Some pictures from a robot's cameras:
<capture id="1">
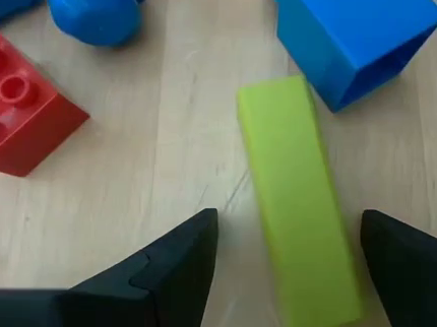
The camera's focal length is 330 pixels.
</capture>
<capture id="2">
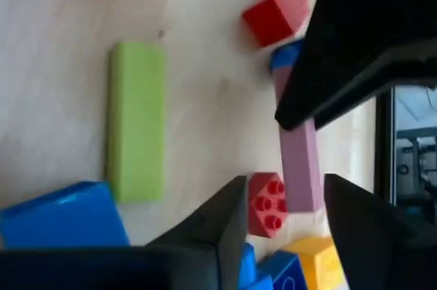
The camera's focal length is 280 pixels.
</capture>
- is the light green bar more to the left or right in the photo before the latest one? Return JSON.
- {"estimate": "right"}
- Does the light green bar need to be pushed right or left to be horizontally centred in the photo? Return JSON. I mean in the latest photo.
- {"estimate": "right"}
